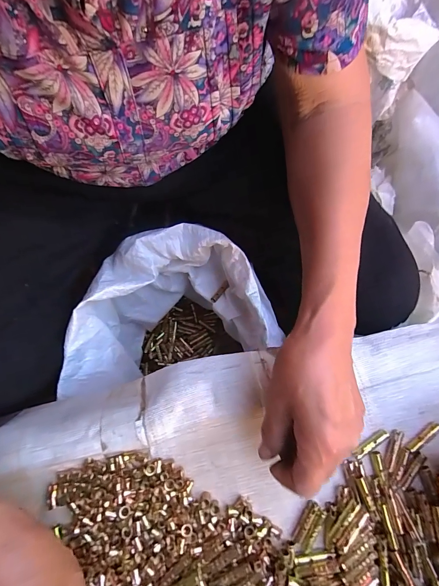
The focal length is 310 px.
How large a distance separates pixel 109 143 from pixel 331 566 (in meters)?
0.422

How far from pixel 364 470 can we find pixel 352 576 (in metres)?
0.089

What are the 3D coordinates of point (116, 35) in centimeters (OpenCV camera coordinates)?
(-6.7, -16.8, 20.3)

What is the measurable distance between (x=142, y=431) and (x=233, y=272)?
0.219 metres

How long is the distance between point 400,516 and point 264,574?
13.5 cm

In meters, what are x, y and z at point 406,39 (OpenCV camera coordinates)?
(0.303, -0.411, 0.503)

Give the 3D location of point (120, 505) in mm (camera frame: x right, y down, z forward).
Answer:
(-90, 194, 283)

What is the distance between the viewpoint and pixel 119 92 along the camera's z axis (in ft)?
0.772

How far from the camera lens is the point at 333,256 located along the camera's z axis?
0.248 metres

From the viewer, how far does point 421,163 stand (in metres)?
0.559

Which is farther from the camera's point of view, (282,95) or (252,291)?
(252,291)

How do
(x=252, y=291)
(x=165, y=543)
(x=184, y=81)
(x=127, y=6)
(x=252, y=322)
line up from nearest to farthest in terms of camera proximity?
(x=127, y=6), (x=184, y=81), (x=165, y=543), (x=252, y=291), (x=252, y=322)

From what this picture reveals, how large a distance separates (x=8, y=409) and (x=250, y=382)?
0.877 ft

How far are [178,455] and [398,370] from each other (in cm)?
23.6

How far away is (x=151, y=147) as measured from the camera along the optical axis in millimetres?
284

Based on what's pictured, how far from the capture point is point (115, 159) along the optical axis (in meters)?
0.293

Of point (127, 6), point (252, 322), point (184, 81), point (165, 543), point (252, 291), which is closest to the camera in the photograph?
point (127, 6)

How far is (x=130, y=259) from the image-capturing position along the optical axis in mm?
409

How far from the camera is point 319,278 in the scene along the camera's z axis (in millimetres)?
248

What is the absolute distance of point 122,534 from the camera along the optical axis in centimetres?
27.5

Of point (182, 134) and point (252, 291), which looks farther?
point (252, 291)

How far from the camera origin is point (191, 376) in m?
0.311

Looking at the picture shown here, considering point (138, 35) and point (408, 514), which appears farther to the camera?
point (408, 514)
